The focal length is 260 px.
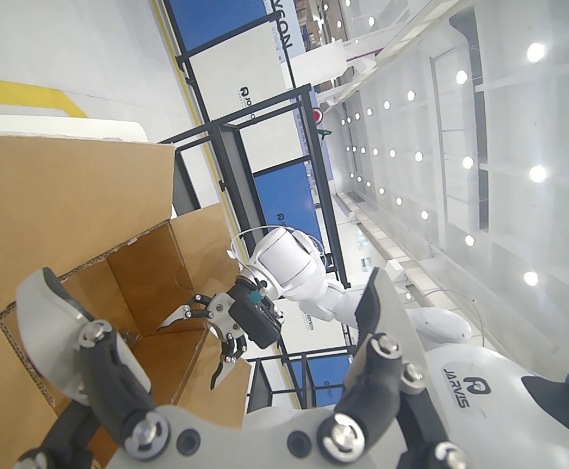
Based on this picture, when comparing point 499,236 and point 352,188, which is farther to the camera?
point 352,188

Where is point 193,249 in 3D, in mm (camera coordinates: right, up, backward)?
(-169, -27, -471)

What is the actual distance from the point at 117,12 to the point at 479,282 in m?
6.098

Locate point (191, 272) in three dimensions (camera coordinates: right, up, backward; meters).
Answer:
(-0.171, -0.069, -0.458)

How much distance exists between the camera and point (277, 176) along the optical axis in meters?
3.063

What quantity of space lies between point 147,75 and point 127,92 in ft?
1.446

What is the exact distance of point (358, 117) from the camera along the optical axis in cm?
638.0

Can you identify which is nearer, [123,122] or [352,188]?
[123,122]

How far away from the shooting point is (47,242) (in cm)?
18.0

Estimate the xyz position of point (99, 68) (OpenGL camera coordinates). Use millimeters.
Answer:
(-1119, 1031, -1479)

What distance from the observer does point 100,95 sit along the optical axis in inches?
56.41

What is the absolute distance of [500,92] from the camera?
12.614 feet

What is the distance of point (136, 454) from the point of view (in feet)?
0.148

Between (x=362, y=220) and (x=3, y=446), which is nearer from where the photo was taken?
(x=3, y=446)

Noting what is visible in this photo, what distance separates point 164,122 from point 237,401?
92.22 inches

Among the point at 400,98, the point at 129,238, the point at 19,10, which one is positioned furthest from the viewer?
the point at 400,98

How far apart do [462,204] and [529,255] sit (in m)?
1.268

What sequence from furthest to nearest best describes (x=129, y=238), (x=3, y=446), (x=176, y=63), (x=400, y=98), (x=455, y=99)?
(x=400, y=98), (x=455, y=99), (x=176, y=63), (x=129, y=238), (x=3, y=446)

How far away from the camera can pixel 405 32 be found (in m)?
4.223

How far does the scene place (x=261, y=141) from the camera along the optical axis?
2967 mm

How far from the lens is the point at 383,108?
5.949m

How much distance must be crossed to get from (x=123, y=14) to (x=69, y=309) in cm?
277.2

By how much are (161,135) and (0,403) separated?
2303 millimetres
